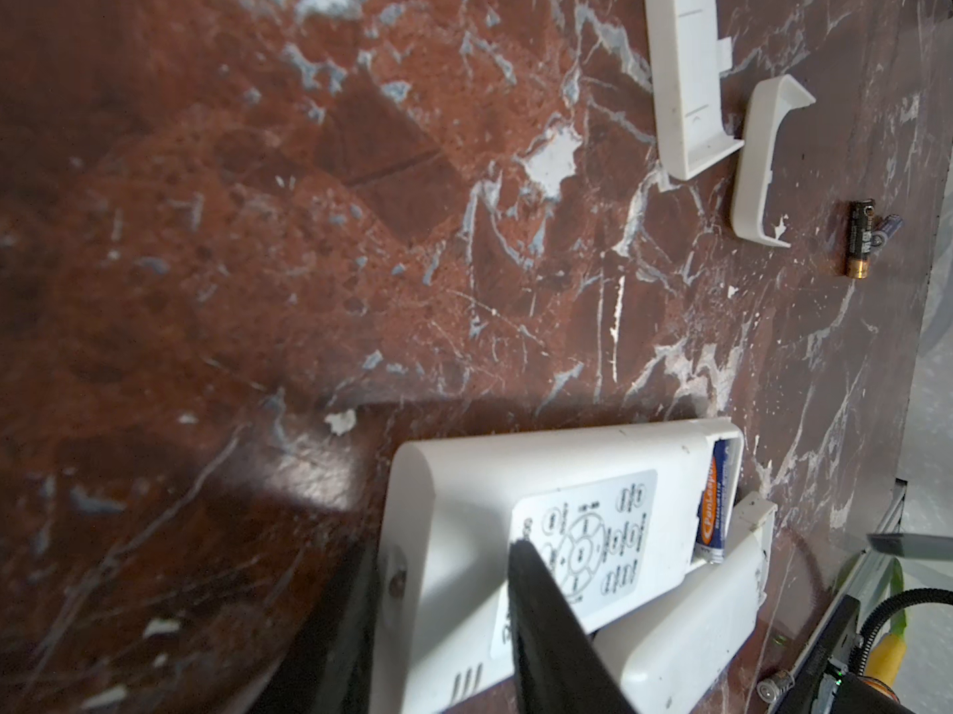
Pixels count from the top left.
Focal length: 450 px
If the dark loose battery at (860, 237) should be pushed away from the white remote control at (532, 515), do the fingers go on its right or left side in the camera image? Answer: Left.
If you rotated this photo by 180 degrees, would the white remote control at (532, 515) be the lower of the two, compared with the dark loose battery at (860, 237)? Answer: No.
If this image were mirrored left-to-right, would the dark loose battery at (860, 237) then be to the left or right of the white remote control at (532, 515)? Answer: Left.
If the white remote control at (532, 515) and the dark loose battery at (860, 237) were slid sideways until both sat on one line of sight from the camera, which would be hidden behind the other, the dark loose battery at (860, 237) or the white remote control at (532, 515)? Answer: The dark loose battery.
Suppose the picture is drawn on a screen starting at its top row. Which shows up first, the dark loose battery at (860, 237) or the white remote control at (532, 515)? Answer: The dark loose battery.
